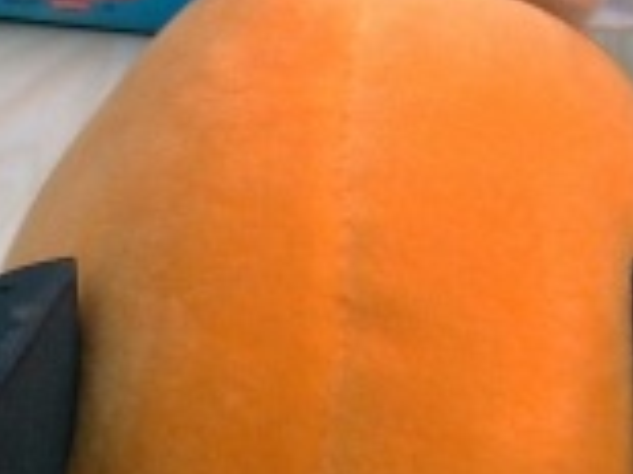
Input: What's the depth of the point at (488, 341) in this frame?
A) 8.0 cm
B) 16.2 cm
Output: A
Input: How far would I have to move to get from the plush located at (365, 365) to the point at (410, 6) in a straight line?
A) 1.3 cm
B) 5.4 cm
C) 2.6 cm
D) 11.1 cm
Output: B
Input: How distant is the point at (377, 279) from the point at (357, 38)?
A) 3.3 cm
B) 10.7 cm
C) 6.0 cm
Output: A
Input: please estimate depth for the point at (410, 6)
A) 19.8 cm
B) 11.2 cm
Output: B
